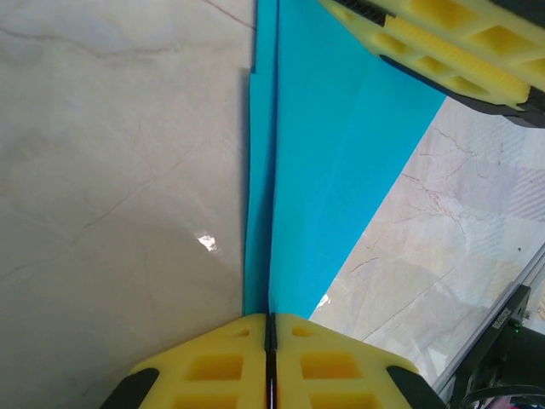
[INFO] more remote of the table located at (102, 128) and pixel (469, 320): Pixel (469, 320).
[INFO] more remote of pixel (513, 105) and pixel (525, 275): Pixel (525, 275).
[INFO] more remote of pixel (443, 356) and pixel (480, 176): Pixel (443, 356).
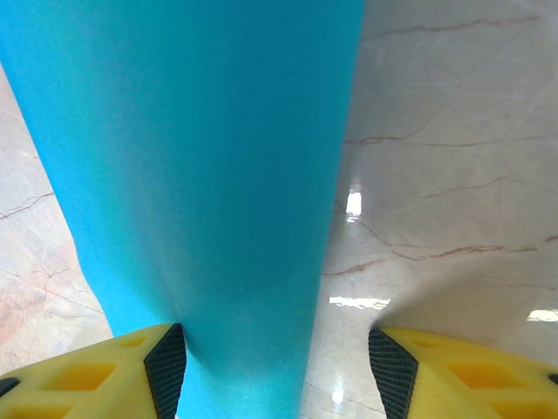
[INFO] more remote of the paper located at (201, 175) and pixel (76, 343): Pixel (76, 343).
[INFO] more remote of pixel (193, 258) and pixel (108, 284): Pixel (108, 284).
[INFO] more remote of pixel (173, 71) and pixel (16, 93): Pixel (16, 93).
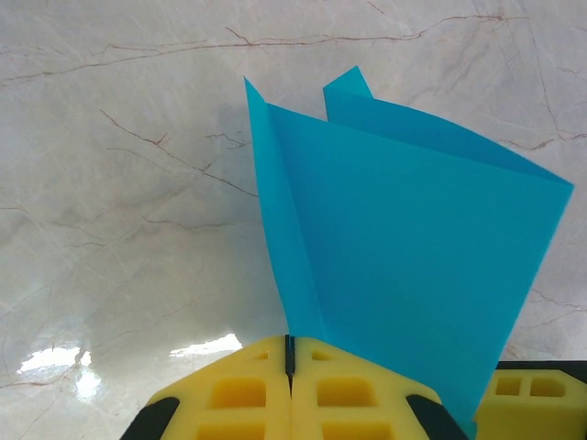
[INFO] more remote of pixel (534, 105) and pixel (127, 400): Pixel (534, 105).
